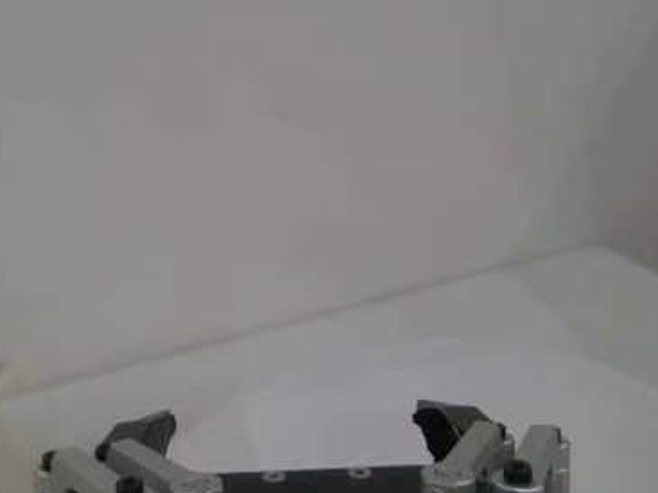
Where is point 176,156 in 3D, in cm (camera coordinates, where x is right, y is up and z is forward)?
(-15.3, 8.9, 58.5)

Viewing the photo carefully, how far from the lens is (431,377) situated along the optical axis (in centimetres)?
41.7

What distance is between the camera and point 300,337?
0.596m

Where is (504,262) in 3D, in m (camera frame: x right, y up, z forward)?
(0.179, -0.018, 0.634)

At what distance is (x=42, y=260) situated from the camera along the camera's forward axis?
611mm

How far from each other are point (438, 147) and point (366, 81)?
9.4 cm

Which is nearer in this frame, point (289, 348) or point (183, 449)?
point (183, 449)

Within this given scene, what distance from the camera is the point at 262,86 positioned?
0.567 m

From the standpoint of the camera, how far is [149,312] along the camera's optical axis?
63.5 cm

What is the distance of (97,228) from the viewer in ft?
1.978

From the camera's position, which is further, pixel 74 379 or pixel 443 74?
pixel 74 379

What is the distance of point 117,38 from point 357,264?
0.324 metres

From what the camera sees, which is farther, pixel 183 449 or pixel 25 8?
pixel 25 8

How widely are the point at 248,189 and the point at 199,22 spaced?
16.2 centimetres

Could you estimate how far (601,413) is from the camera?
340 millimetres

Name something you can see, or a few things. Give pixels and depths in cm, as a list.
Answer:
- plate [621, 459]: 31.0 cm

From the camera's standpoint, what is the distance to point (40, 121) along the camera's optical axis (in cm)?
56.9

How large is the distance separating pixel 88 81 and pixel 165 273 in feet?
0.679
